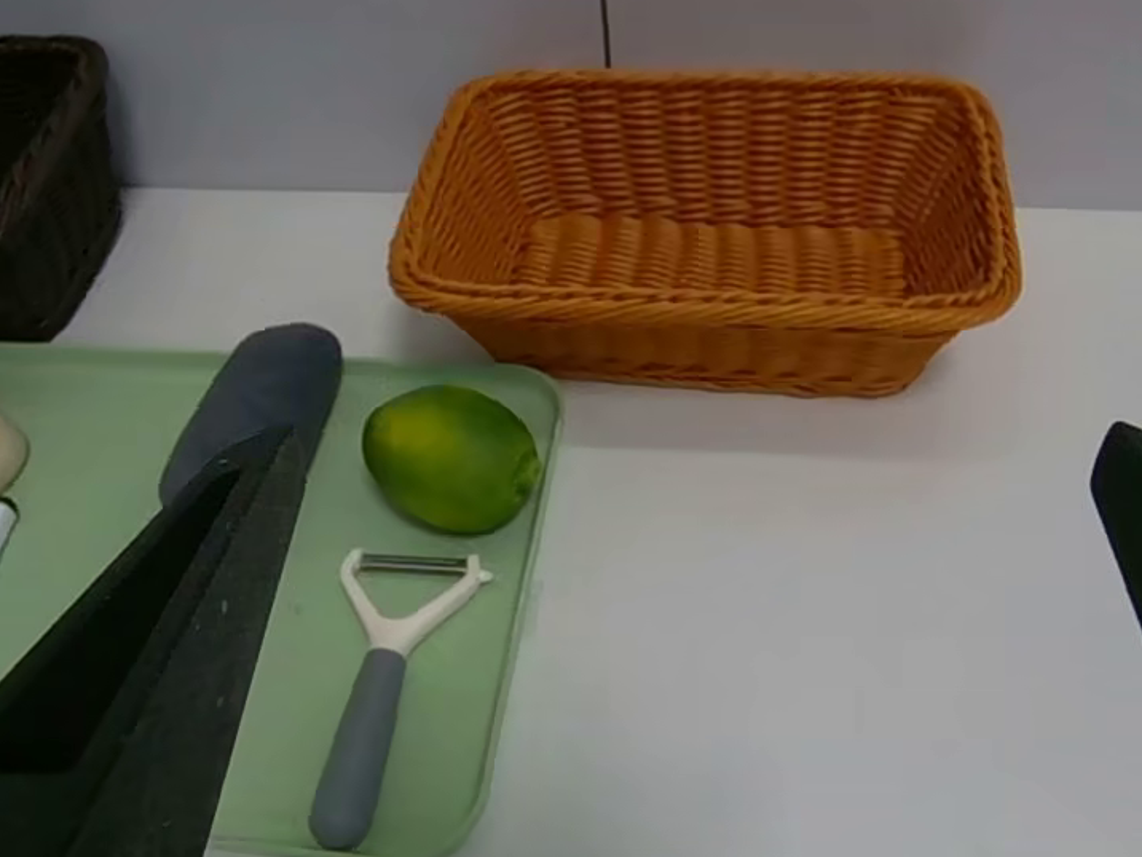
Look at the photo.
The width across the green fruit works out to 79 millimetres.
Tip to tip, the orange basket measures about 288 millimetres.
